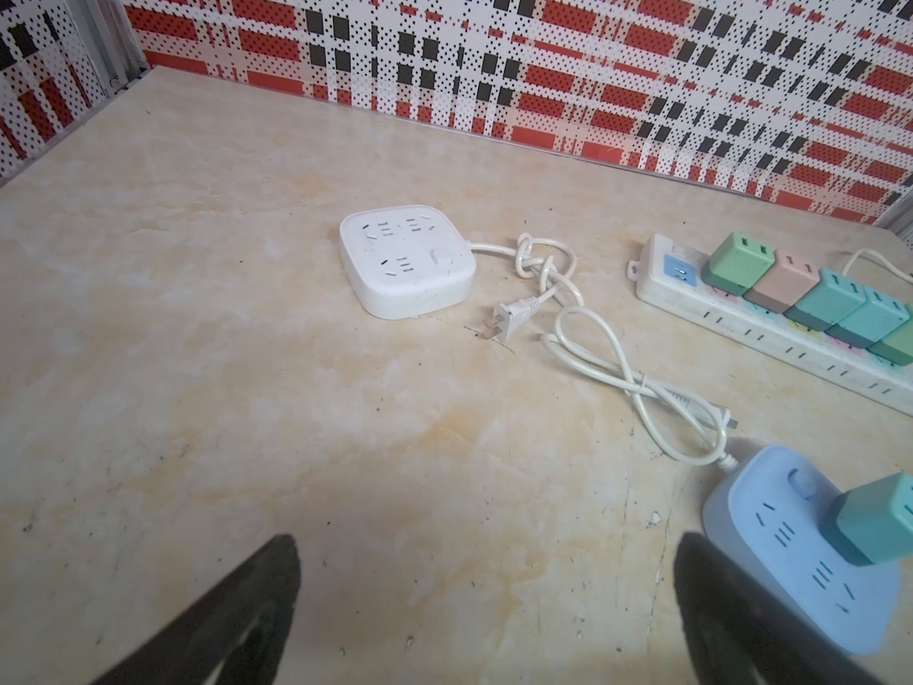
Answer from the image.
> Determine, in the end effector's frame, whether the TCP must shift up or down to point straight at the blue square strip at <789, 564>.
down
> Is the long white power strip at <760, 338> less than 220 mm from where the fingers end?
no
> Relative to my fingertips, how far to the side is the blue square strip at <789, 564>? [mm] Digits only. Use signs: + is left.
-180
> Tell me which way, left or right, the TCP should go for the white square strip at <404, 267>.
left
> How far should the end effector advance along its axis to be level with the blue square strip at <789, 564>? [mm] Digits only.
83
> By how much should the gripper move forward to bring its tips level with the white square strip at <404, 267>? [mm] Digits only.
228
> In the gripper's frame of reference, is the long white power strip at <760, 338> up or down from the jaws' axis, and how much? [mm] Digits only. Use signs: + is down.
80
